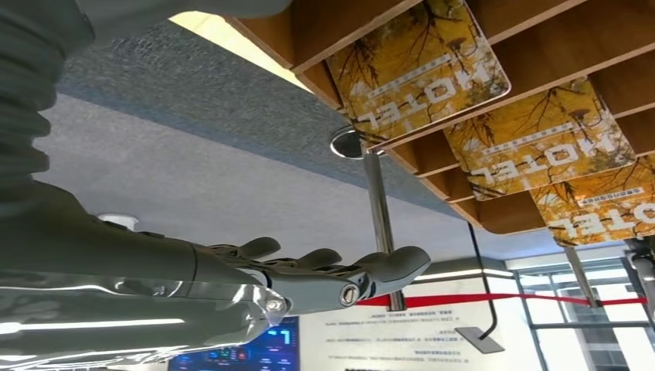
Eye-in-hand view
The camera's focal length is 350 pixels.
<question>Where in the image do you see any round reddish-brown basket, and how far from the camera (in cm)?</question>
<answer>No round reddish-brown basket in view.</answer>
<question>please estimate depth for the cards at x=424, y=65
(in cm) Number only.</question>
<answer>12.6</answer>
